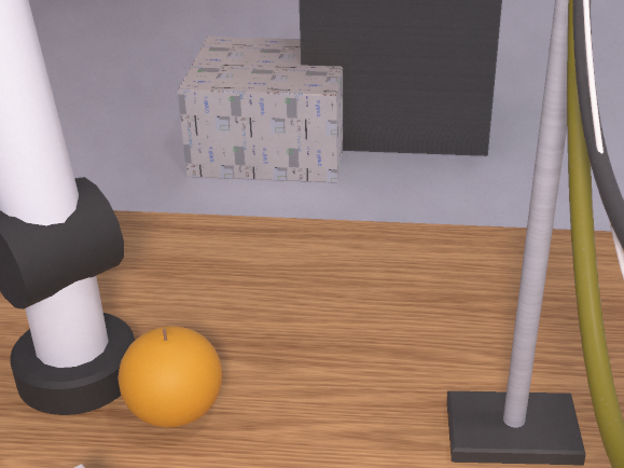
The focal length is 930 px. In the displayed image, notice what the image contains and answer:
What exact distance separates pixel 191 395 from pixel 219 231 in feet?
0.976

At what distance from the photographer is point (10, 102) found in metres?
0.631

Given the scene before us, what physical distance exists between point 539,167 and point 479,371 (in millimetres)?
250

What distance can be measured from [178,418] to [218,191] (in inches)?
83.22

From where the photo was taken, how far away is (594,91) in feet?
1.522

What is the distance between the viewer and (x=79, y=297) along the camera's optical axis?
0.712 meters

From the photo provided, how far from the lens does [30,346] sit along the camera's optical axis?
0.763 metres

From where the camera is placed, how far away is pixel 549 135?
1.851 feet

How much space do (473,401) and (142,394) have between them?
253 millimetres

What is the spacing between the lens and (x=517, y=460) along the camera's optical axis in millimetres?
683

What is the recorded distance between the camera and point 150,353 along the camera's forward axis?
0.697 meters

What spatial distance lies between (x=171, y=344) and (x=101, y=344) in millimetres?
80

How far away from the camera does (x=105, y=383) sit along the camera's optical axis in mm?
737

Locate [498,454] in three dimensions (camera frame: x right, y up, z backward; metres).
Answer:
(0.138, -0.163, -0.681)

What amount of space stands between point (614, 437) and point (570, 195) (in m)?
0.139

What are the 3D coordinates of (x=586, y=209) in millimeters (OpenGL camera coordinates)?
(144, 13, -481)

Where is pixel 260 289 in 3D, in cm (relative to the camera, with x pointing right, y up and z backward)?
(-4.8, -5.2, -87.8)

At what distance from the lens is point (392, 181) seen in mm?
2817
